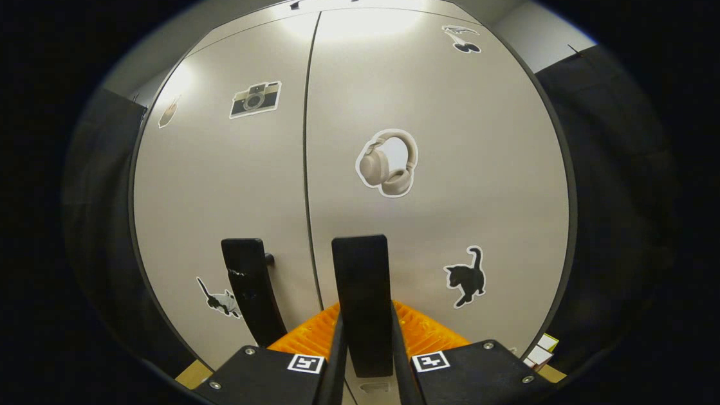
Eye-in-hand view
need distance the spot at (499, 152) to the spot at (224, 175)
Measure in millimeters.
roughly 239 mm
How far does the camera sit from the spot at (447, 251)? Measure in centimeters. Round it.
roughly 14 cm
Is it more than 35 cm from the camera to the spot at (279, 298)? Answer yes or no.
no
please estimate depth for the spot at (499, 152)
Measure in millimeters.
roughly 144 mm
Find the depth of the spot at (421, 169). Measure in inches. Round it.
roughly 6 in
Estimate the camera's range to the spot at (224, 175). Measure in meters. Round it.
roughly 0.15 m
